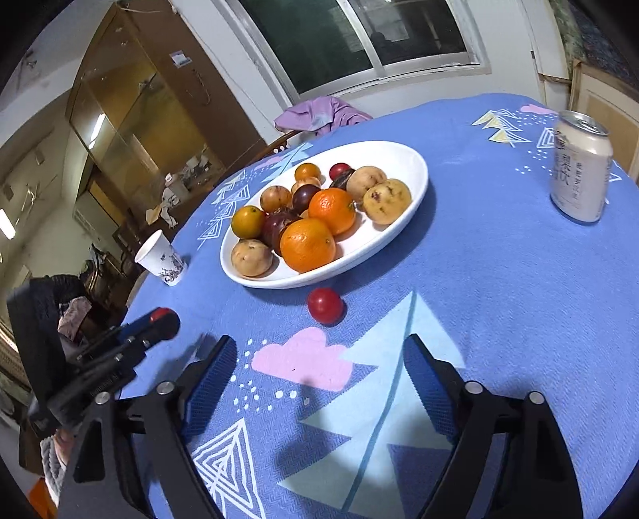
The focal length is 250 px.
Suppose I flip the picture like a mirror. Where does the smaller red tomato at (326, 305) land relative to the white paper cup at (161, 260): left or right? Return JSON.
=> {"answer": "left"}
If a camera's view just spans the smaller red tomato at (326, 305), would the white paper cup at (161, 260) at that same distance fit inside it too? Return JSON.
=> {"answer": "no"}
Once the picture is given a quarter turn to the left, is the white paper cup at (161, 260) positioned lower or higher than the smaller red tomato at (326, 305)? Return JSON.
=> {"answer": "lower"}
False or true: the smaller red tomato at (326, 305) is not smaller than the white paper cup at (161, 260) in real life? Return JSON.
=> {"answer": "false"}
